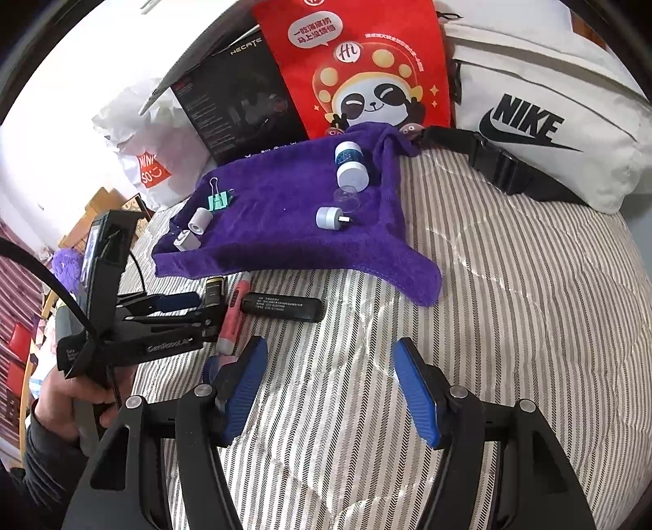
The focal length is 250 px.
**Question:** I'm wondering how far point (252,261) is from point (121,286). I need it in m.
**Answer:** 0.366

**Question:** I'm wondering how far point (214,390) is from point (437,146). I need it in m.
**Answer:** 0.369

**Question:** I'm wondering how far point (274,446) is from point (349,313). I need it in m.
**Answer:** 0.123

**Question:** I'd like the distance from the camera to point (214,390). I need it in m.
**Answer:** 0.072

**Question:** Point (437,146) and point (349,313): which one is nearer to the camera?
**Answer:** point (349,313)

**Question:** How far is point (381,124) from me, looking through this camera (m)?
**Answer:** 0.283

**Question:** I want to know how far point (121,286) is from the camera. I need it in m.
**Answer:** 0.375

**Question:** depth of point (252,261)
I need it in m.
**Answer:** 0.249

